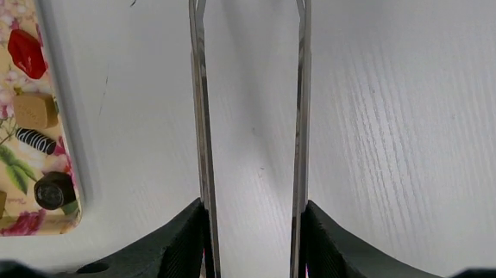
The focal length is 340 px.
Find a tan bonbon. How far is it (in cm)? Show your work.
Position in the image: (35, 113)
Endpoints: (14, 111), (56, 111)
Apparent span = 56 - 14 = 42 px
Actual span: about 2.8 cm
Distance = focal length * actual span / apparent span = 340 * 2.8 / 42 = 22.7 cm
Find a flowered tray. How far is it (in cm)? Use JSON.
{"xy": [14, 165], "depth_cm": 25.8}
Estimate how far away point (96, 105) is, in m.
0.243
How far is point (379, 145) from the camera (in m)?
0.235
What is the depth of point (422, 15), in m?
0.210
